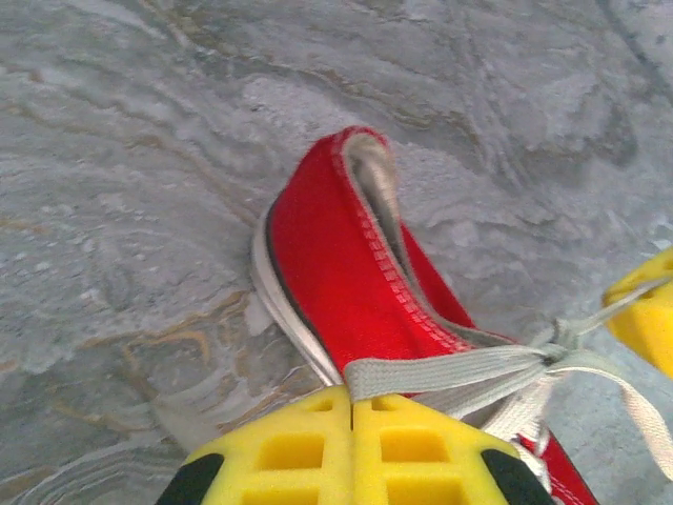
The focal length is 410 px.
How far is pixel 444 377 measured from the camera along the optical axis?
0.311ft

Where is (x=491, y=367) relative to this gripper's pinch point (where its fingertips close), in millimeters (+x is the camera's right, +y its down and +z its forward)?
(37, -5, 13)

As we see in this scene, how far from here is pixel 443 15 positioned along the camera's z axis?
1.120 feet

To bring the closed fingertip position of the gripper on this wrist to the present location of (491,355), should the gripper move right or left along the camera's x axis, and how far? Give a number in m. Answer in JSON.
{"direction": "right", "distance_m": 0.038}

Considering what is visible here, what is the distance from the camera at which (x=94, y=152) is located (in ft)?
0.555

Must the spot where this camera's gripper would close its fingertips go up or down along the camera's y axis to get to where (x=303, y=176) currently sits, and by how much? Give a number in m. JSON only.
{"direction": "up", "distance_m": 0.062}

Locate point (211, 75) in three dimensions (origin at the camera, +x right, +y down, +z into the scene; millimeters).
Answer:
(-67, -92, 211)

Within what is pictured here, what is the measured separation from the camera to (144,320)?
6.03 inches

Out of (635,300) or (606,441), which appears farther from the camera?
(606,441)

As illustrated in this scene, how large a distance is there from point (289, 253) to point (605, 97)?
43.2cm

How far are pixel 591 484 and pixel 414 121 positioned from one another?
23.1 centimetres

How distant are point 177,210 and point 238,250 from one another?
31mm

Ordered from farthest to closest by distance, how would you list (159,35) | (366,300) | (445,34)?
(445,34) > (159,35) > (366,300)

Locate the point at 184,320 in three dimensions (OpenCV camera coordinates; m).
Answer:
(-0.061, 0.026, 0.159)

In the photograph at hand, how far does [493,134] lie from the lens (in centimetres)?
30.4

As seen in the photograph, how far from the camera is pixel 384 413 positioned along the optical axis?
0.075 m

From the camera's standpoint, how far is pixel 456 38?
13.24 inches

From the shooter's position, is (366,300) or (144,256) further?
(144,256)

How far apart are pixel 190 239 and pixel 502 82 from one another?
292 millimetres

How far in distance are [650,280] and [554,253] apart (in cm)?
13.8

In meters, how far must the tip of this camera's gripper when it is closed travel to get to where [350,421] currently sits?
0.020

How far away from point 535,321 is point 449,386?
0.576ft

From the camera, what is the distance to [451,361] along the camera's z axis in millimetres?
99

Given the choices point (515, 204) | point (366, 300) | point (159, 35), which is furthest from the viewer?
point (515, 204)

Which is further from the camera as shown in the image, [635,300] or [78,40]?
[78,40]

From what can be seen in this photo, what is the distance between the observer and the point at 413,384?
88 mm

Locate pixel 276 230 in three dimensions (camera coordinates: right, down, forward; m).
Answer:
(-0.024, -0.008, 0.153)
